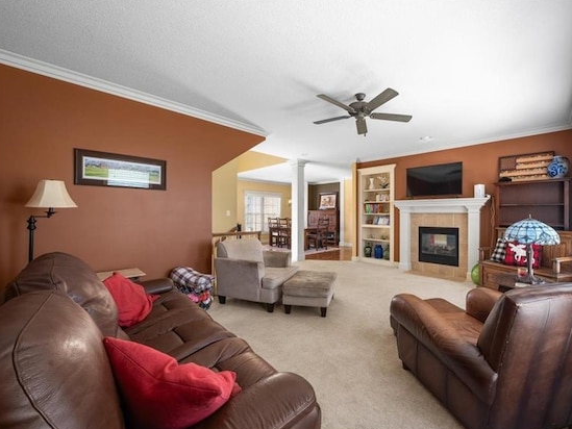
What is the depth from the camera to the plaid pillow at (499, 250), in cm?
411.3
